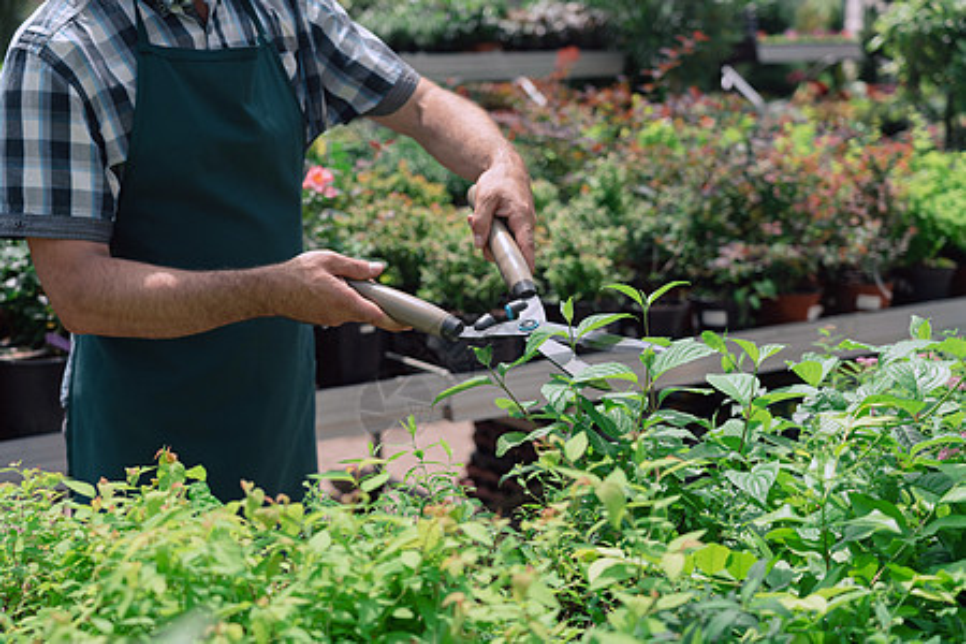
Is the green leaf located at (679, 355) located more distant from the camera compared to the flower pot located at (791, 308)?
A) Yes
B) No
B)
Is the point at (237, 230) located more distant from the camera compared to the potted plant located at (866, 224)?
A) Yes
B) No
B)
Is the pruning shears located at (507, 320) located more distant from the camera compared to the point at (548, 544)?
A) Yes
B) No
A)
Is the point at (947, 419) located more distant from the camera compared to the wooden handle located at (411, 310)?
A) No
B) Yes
A)
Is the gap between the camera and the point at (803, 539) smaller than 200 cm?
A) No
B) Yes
B)
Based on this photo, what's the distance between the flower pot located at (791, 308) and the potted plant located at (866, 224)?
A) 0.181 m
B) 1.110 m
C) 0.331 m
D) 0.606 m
C)
